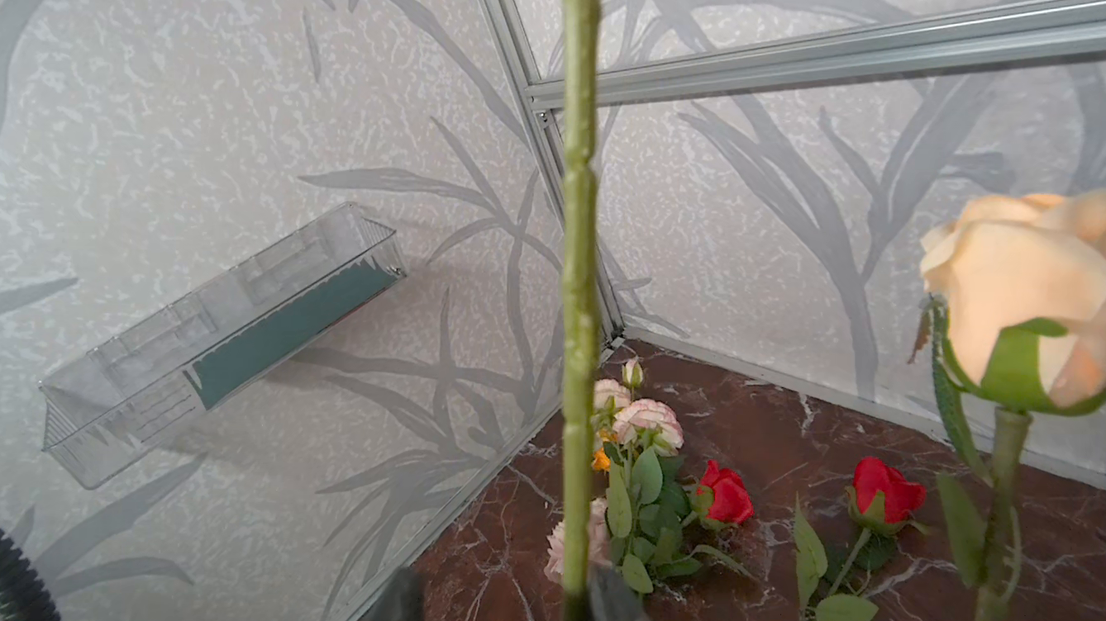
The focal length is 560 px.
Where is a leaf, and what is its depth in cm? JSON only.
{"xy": [846, 611], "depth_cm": 45.5}
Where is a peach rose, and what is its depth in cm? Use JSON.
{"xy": [1033, 257], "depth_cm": 14.5}
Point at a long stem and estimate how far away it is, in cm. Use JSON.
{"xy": [1017, 422], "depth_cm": 15.9}
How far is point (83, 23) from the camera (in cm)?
52.3
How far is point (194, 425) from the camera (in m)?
0.635
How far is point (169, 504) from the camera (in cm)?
63.3
